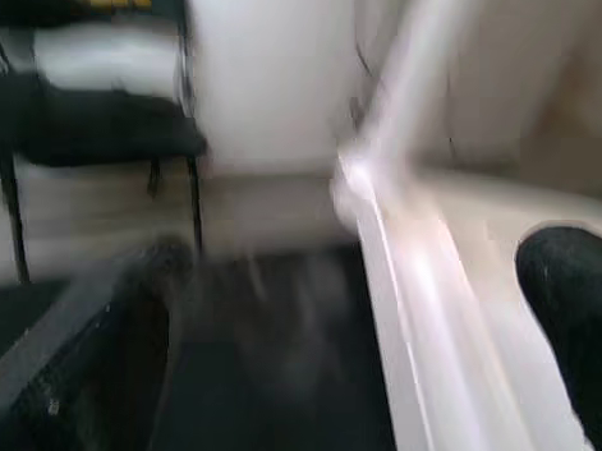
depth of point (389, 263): 12 in
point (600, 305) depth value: 3 in
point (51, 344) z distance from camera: 3 in
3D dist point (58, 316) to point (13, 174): 43 in
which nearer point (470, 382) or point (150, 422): point (150, 422)
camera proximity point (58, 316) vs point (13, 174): point (58, 316)
